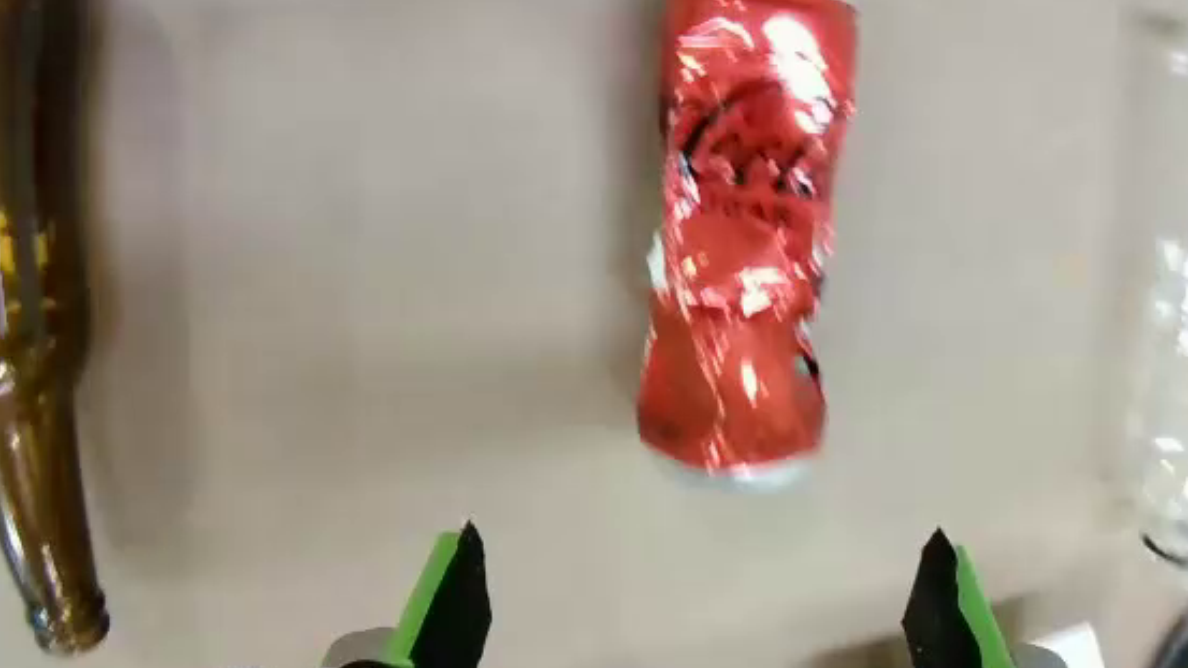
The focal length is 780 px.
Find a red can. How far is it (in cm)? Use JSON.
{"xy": [744, 226], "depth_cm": 18.6}
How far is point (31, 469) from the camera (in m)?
0.15
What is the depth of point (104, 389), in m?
0.19
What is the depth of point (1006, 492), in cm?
29.3
